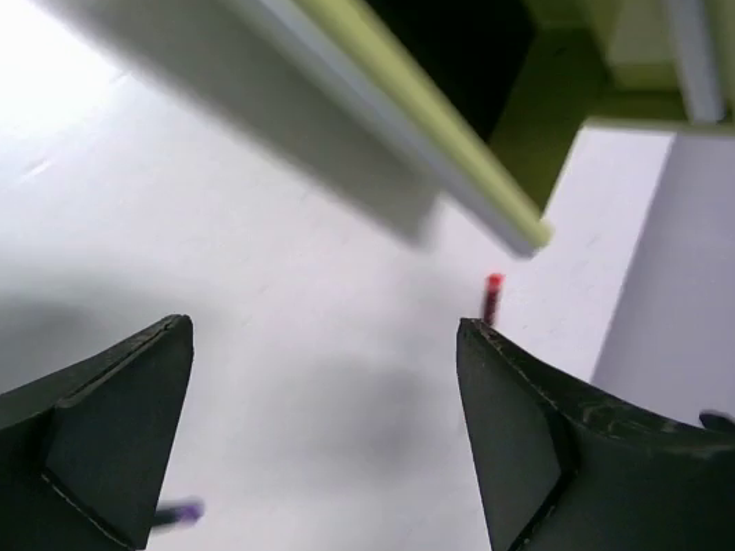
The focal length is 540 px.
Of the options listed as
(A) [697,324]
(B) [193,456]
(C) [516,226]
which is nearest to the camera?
(B) [193,456]

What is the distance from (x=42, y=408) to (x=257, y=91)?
18.0 cm

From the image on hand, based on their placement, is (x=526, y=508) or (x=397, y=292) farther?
(x=397, y=292)

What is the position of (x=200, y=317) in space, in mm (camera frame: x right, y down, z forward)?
(-74, 19, 238)

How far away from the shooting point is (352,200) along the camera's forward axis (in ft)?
0.960

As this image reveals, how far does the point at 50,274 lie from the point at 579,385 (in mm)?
175

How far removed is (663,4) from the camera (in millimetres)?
209

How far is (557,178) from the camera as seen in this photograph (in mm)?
307

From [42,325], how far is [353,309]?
16.9cm

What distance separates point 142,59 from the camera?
19.1cm

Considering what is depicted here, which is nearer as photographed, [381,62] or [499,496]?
[499,496]

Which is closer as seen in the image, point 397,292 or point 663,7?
point 663,7

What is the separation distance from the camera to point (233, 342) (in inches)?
10.09

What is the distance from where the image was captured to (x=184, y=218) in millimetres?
220

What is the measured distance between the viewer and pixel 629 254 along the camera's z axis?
70.3 cm

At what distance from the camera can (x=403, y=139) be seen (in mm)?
205

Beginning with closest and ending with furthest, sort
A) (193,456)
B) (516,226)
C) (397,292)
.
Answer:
(193,456), (516,226), (397,292)

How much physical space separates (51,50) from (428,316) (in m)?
0.275

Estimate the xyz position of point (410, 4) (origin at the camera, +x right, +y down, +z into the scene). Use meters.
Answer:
(0.021, -0.132, 0.262)

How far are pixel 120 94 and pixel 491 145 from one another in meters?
0.225

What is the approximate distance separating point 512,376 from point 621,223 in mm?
612

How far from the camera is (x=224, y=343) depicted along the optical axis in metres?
0.252

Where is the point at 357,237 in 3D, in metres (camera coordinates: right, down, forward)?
(-0.006, -0.021, 0.304)
